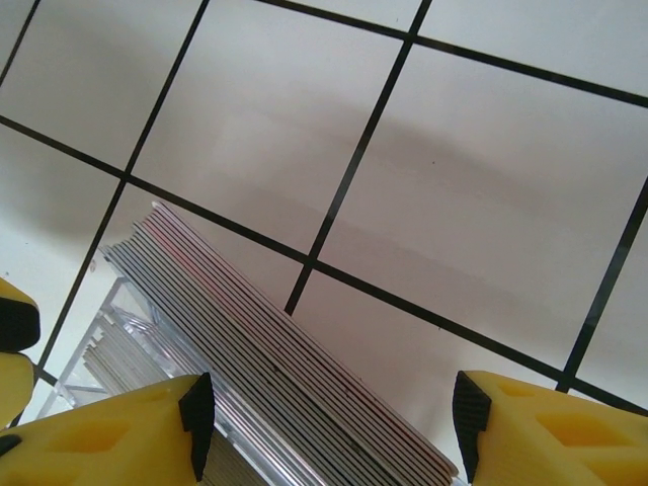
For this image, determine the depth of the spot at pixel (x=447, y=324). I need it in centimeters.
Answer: 14.6 centimeters
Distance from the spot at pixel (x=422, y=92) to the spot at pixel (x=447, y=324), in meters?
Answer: 0.091 meters
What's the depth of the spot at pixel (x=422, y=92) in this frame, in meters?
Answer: 0.158 meters
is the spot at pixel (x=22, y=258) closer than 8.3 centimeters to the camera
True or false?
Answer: false
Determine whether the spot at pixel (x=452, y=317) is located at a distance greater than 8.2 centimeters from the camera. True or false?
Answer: true
